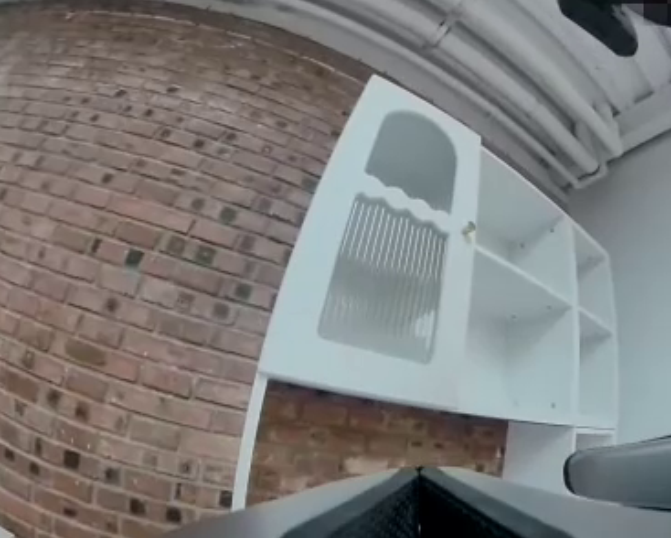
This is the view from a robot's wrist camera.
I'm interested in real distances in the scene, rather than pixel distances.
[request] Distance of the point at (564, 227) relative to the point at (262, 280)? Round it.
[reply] ~89 cm
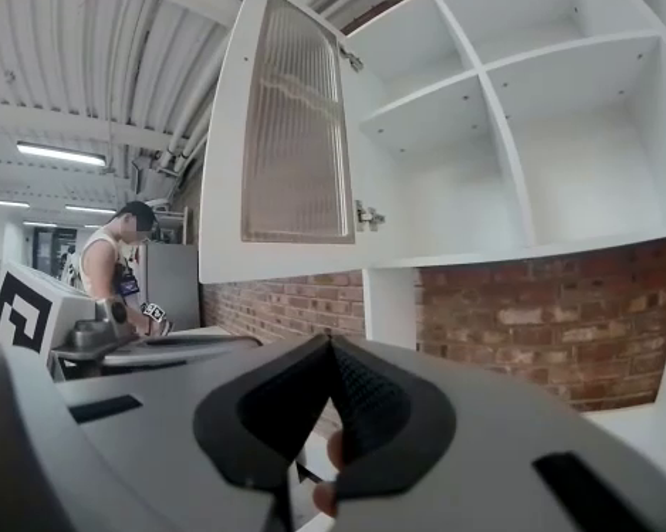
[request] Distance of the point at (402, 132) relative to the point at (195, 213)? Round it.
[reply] ~253 cm
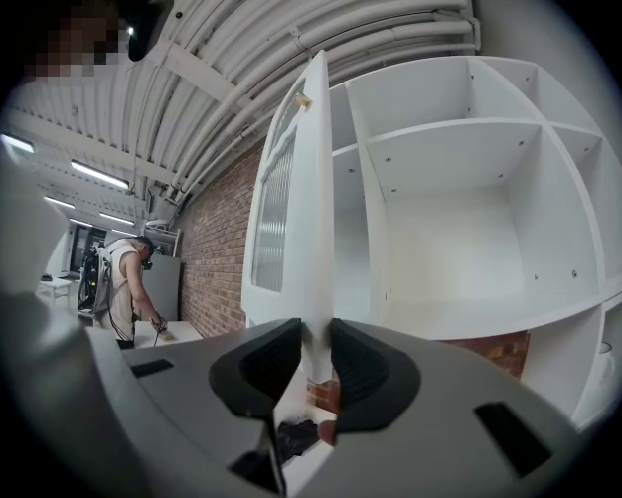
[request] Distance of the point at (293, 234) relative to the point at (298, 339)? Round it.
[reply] ~9 cm
